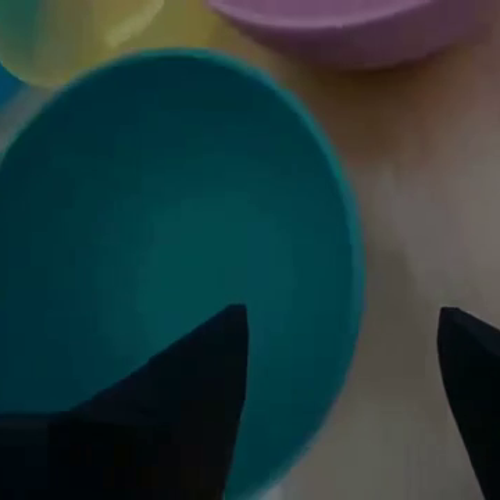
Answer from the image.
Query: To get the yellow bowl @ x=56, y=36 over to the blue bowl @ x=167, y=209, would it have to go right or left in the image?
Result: right
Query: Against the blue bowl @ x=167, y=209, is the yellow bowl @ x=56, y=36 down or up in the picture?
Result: up
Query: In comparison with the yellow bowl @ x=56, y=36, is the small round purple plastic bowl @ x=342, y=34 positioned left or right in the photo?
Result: right
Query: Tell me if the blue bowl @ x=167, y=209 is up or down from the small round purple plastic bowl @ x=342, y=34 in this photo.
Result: down
